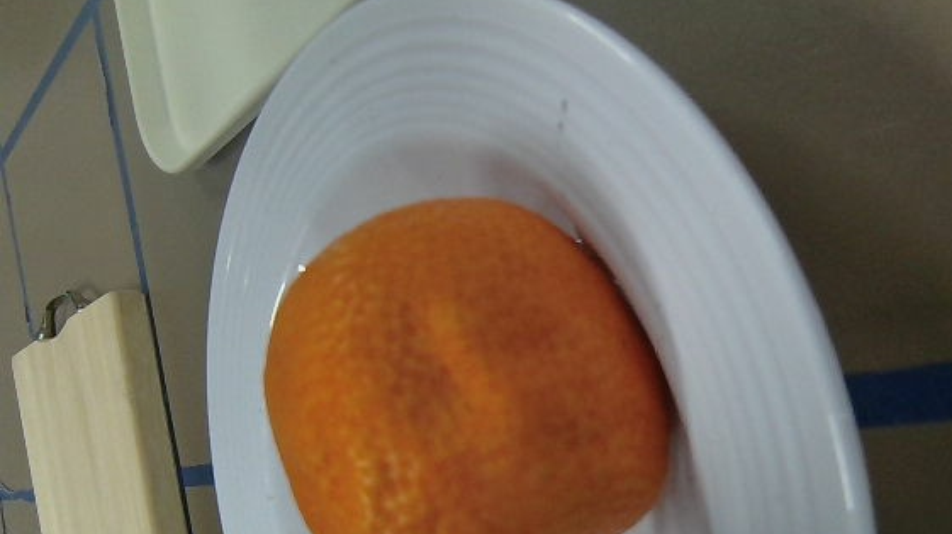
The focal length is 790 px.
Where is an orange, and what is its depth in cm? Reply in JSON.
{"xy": [465, 390], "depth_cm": 11.9}
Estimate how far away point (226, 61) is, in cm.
28.4
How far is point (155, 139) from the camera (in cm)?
32.2
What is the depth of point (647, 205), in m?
0.124
